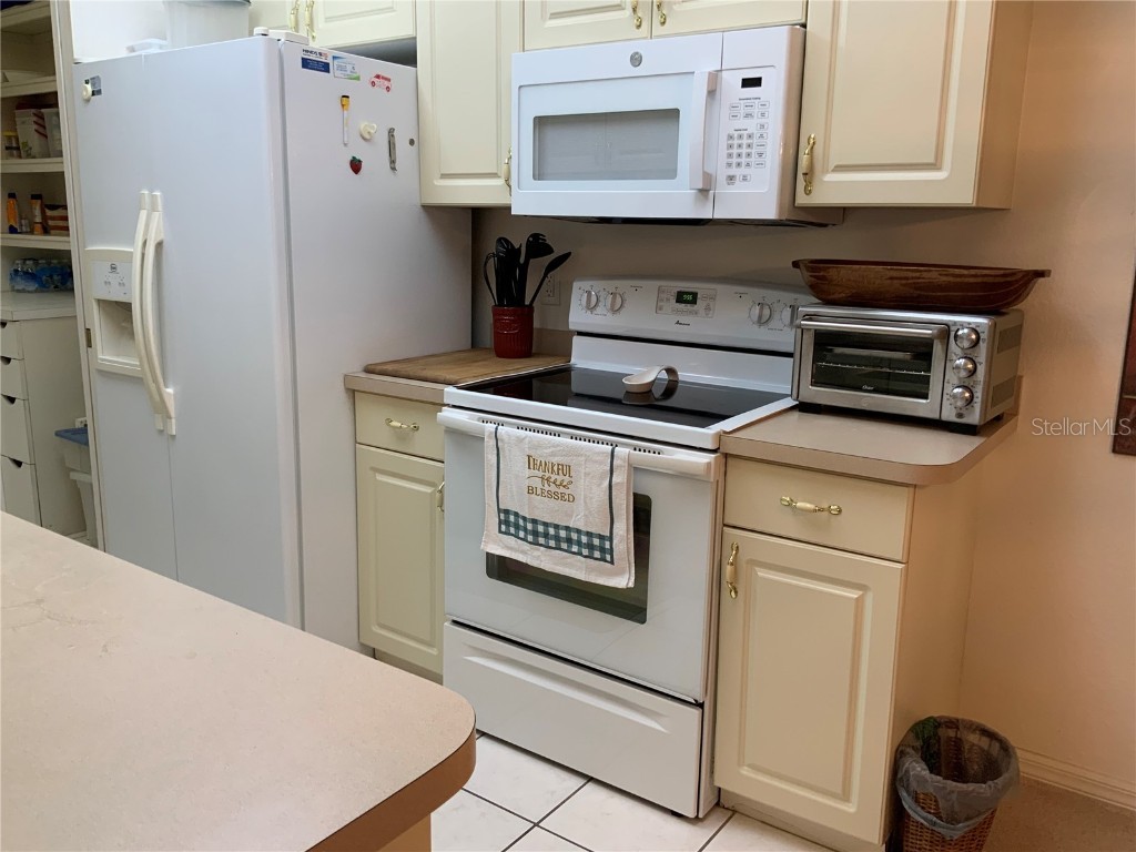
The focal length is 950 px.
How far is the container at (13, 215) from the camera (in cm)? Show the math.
Endpoints: (10, 192), (13, 234)
Physical size ≈ 20.4 cm
Size in the image = √((13 − 10)² + (234 − 192)²) = 42 px
Depth = focal length × physical size / size in the image = 950 × 20.4 / 42 = 461.4 cm
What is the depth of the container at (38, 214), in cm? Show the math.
Endpoints: (35, 193), (40, 235)
Physical size ≈ 19.7 cm
Size in the image = √((40 − 35)² + (235 − 193)²) = 42 px
Depth = focal length × physical size / size in the image = 950 × 19.7 / 42 = 445.6 cm
